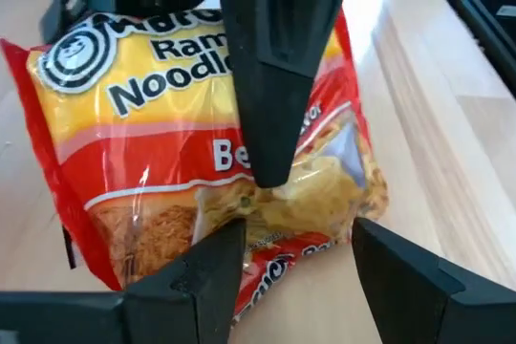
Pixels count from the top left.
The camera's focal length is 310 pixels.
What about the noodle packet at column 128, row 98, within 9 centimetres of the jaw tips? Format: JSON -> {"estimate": true}
